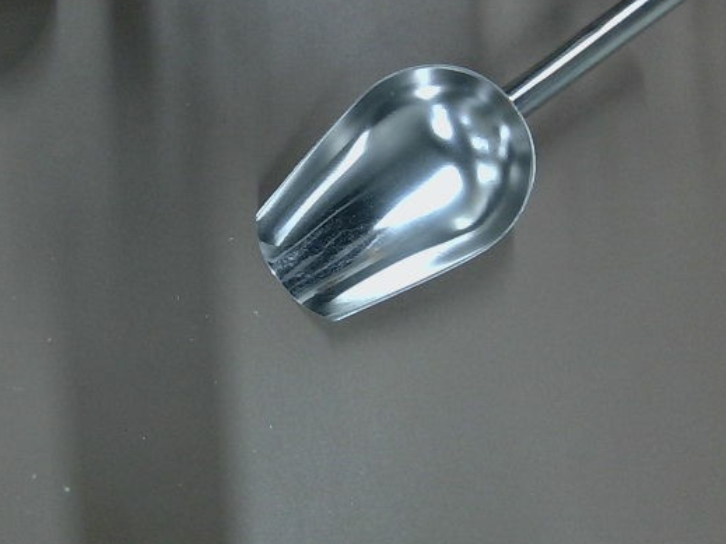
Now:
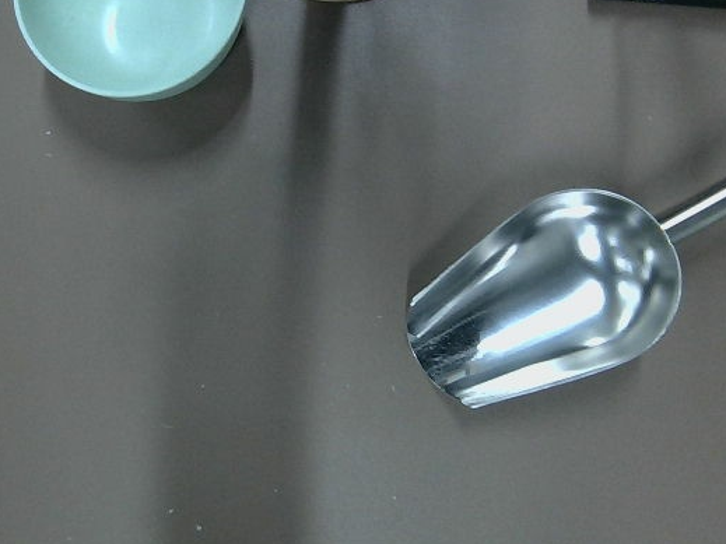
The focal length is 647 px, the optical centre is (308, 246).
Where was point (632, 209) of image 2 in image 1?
[480, 82]
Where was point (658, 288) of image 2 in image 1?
[514, 165]
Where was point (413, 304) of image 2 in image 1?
[264, 213]
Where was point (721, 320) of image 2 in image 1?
[593, 192]
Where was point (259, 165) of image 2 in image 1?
[77, 85]
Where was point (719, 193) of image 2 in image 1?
[570, 50]
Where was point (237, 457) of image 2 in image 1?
[98, 409]
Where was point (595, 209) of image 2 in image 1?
[442, 86]
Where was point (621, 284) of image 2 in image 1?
[479, 165]
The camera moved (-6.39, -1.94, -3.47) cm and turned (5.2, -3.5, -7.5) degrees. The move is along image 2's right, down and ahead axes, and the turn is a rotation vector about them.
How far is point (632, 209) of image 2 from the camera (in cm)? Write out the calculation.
In image 1: (480, 82)
Lens distortion: small
Without the rotation = (480, 82) rotated by (-5.2, 3.5, 7.5) degrees = (536, 167)
Parallax in x = 536 − 632 = -96 px
Pixels from centre = 536 − 308 = 228 px
Depth = (focal length × move right − pixels from centre × move ahead) / parallax = (647 × (-6.39) − 228 × (-3.47)) / (-96) = (-4134.33 − (-791.16)) / (-96) = -3343.17 / (-96) = 34.8 cm
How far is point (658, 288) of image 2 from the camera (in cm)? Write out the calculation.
In image 1: (514, 165)
Lens distortion: small
Without the rotation = (514, 165) rotated by (-5.2, 3.5, 7.5) degrees = (562, 253)
Parallax in x = 562 − 658 = -96 px
Pixels from centre = 562 − 308 = 254 px
Depth = (focal length × move right − pixels from centre × move ahead) / parallax = (647 × (-6.39) − 254 × (-3.47)) / (-96) = (-4134.33 − (-881.38)) / (-96) = -3252.95 / (-96) = 33.9 cm
